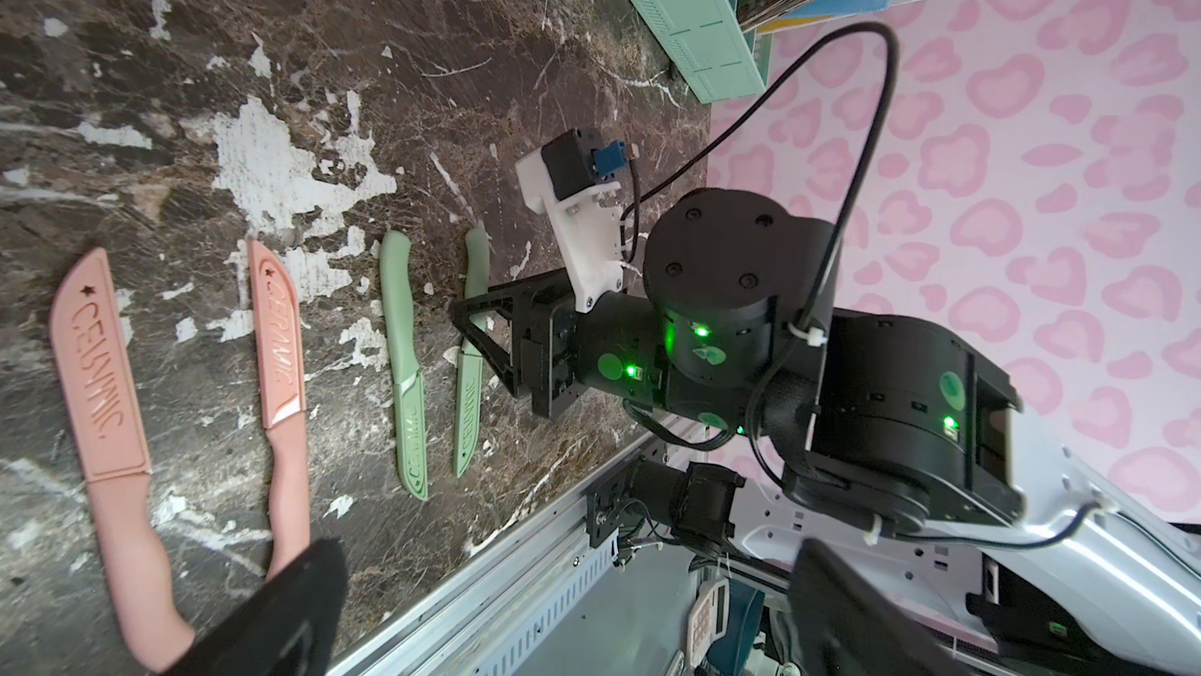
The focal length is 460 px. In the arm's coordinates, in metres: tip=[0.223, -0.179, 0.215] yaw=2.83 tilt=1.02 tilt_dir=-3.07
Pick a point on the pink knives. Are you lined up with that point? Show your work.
Pink knives: at (106, 420)
Where the gripper would land, going straight down: (194, 387)
Offset right in the image ≈ -0.030 m
Offset up in the image ≈ -0.004 m
Image right, in the arm's axes = (cos(yaw), sin(yaw)) = (cos(2.83), sin(2.83)) = (-0.952, 0.307)
Image up, in the arm's axes = (-sin(yaw), cos(yaw)) = (-0.307, -0.952)
Move = offset right × image right + offset up × image up = -0.030 × (-0.952, 0.307) + (-0.004) × (-0.307, -0.952) = (0.030, -0.005) m
Target = tip + move = (0.223, -0.179) + (0.030, -0.005) = (0.253, -0.184) m
Distance to move = √(0.030² + (-0.005)²) = 0.030 m
Lined up (within 0.02 m)? 0.030 ≥ 0.02, so no
